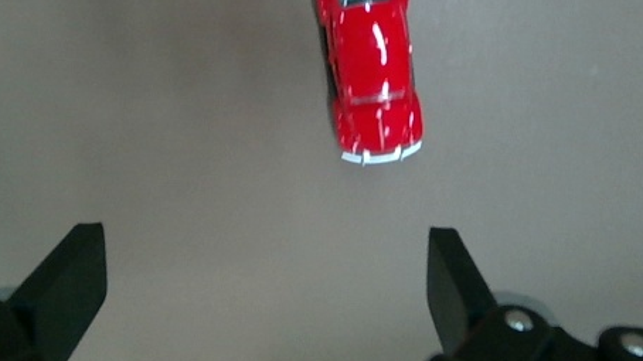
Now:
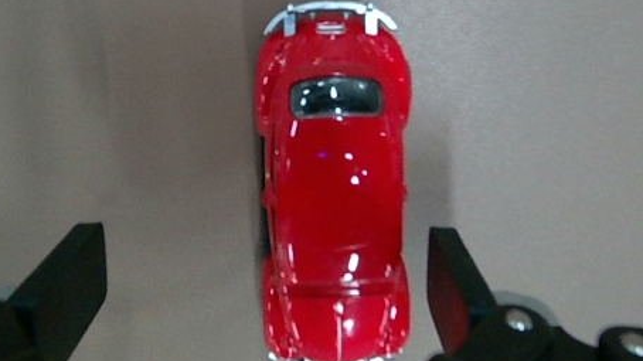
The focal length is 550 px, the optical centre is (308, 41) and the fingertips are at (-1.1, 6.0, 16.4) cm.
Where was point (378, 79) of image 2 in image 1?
out of view
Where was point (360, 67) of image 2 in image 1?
out of view
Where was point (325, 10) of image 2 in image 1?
out of view
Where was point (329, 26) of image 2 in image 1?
out of view
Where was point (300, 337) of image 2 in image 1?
[359, 136]
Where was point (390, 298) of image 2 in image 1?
[408, 106]
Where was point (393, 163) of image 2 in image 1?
[401, 30]
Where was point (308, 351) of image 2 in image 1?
[364, 144]
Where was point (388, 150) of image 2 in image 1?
[397, 23]
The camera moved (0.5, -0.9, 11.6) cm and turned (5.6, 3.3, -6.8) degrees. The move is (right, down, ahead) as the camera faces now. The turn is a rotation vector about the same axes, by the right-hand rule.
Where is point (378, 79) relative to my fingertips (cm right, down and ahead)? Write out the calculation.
Same point in image 1: out of view, so can't triangulate
Estimated depth ≈ 14.6 cm
Right of the camera = (x - centre x) * depth / focal length = (378 - 308) * 14.6 / 550 = 1.9 cm
Down from the camera = (y - centre y) * depth / focal length = (79 - 41) * 14.6 / 550 = 1.0 cm
From the fingertips = (right, down, depth) - fingertips = (1.9, 1.0, 14.6) - (-1.1, 6.0, 16.4) = (3.0, -5.0, -1.8) cm
Between the fingers? no
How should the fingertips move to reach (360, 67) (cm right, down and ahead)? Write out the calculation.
Same point in image 1: out of view, so can't triangulate
Estimated depth ≈ 14.5 cm
Right of the camera = (x - centre x) * depth / focal length = (360 - 308) * 14.5 / 550 = 1.4 cm
Down from the camera = (y - centre y) * depth / focal length = (67 - 41) * 14.5 / 550 = 0.7 cm
From the fingertips = (right, down, depth) - fingertips = (1.4, 0.7, 14.5) - (-1.1, 6.0, 16.4) = (2.5, -5.3, -1.9) cm
Between the fingers? no
